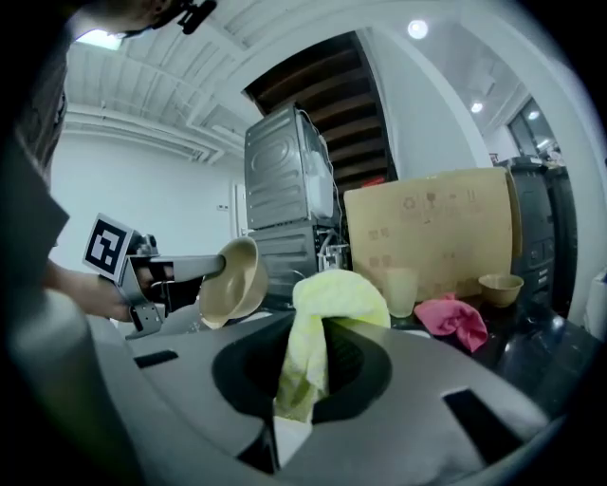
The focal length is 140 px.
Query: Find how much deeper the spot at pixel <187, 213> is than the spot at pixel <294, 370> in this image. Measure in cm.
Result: 163.4 cm
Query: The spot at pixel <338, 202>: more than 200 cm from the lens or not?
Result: no
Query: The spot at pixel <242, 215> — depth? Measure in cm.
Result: 255.5 cm
